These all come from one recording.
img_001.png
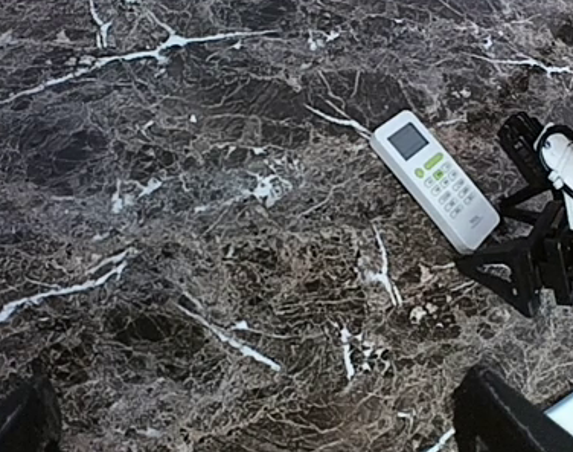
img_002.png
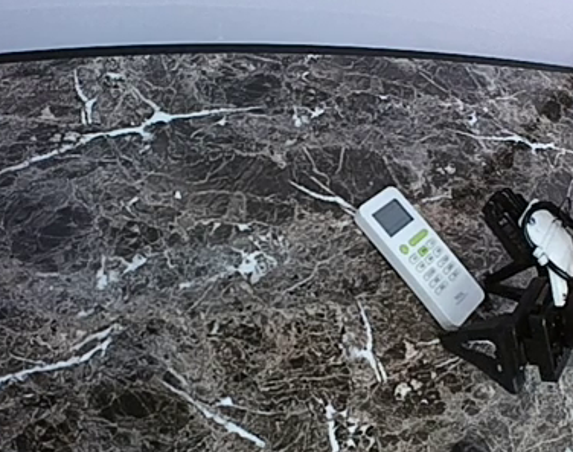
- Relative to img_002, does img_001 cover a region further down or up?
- Down
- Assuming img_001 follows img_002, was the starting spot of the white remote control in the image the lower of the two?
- Yes
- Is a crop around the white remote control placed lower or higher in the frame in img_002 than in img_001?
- Lower
